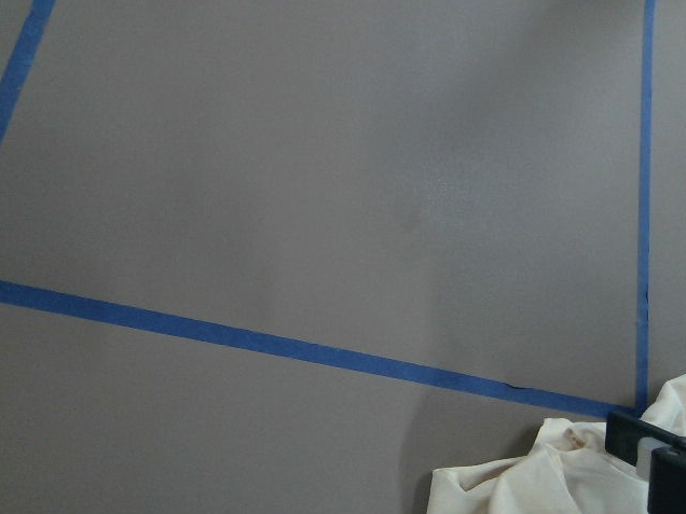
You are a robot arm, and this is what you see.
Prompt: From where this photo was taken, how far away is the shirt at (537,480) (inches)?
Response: 10.6 inches.

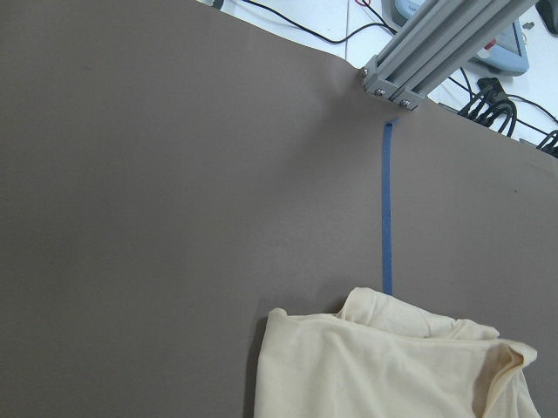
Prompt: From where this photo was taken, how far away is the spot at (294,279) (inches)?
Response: 12.4 inches.

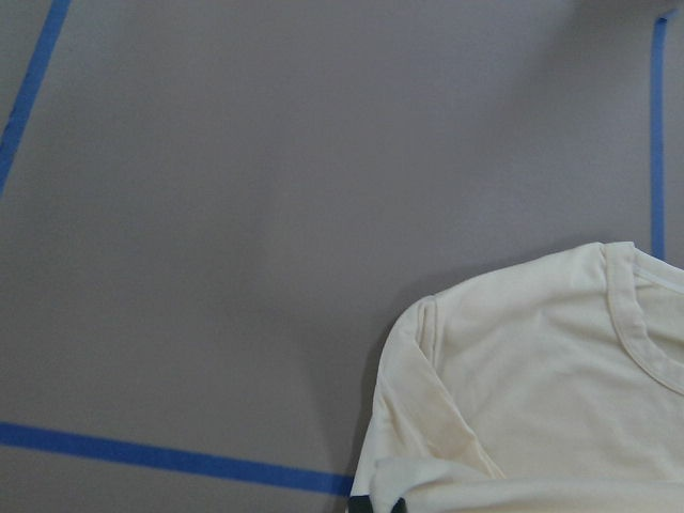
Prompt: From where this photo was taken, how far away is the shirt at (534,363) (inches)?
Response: 11.5 inches.

